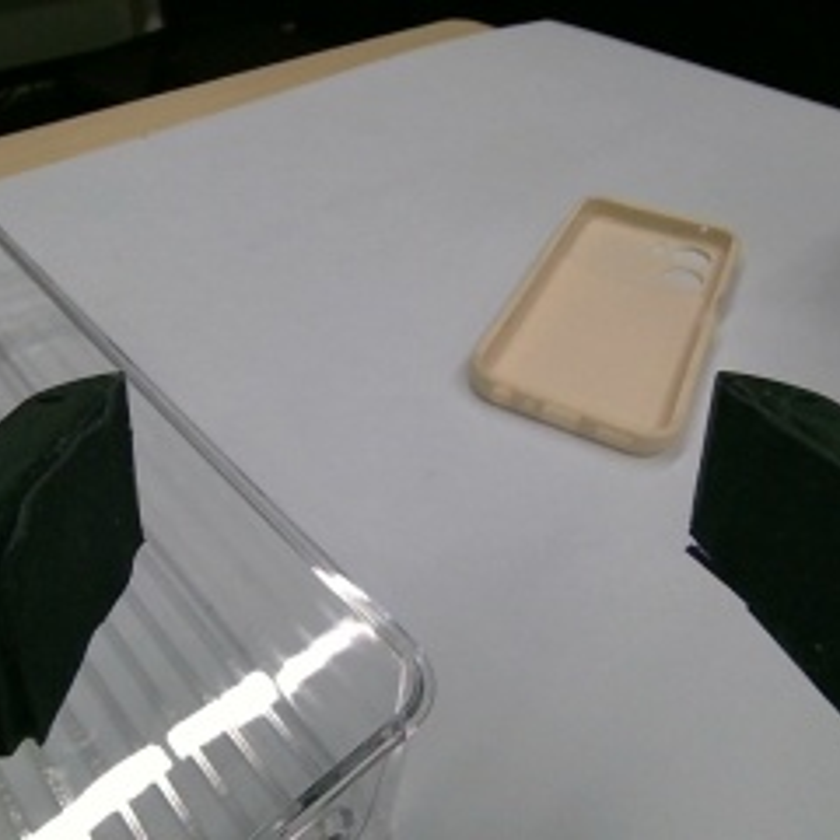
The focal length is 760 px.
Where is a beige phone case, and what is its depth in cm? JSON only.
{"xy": [589, 355], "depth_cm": 31.5}
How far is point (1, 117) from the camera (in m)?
1.864
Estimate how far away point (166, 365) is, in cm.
29.9
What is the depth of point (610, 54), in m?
0.593
